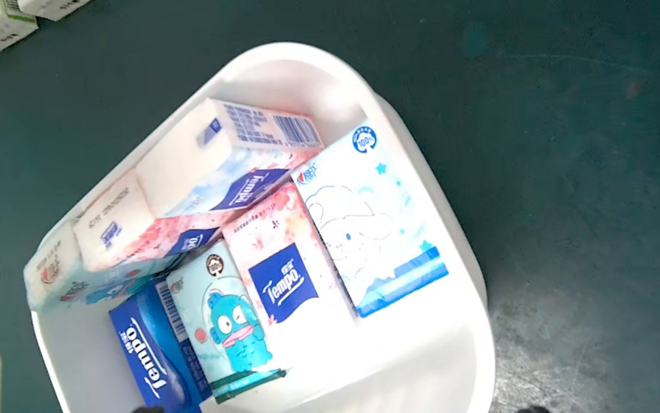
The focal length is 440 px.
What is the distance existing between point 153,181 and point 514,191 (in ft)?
0.53

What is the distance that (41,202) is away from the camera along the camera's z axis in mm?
349

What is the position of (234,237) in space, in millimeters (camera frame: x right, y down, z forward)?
(-50, 14, 232)

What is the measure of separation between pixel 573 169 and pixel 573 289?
4.9cm

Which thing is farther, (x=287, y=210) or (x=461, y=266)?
(x=287, y=210)

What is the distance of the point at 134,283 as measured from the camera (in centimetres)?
24.9

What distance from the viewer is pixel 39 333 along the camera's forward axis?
249 millimetres

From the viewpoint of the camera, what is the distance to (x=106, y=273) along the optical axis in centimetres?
22.2

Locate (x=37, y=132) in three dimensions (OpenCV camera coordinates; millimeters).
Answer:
(-232, -55, 343)

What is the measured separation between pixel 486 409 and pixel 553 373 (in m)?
0.07

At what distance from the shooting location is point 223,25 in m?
0.26

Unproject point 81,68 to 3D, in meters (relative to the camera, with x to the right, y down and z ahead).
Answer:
(-0.182, -0.095, 0.315)

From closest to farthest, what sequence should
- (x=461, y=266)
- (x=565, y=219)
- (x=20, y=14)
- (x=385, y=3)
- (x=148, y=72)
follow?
(x=461, y=266) < (x=565, y=219) < (x=385, y=3) < (x=148, y=72) < (x=20, y=14)

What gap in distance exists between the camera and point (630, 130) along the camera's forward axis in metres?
0.18

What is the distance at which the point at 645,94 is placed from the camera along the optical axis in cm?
18.0

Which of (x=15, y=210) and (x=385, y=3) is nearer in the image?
(x=385, y=3)

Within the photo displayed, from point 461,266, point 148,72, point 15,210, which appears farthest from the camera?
point 15,210

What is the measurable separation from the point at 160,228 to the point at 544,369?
185 mm

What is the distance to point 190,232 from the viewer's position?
221 millimetres

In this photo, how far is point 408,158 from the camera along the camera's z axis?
0.16m

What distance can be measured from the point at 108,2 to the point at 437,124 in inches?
9.49

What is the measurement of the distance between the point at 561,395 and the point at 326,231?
0.13 metres

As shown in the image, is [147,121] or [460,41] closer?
[460,41]
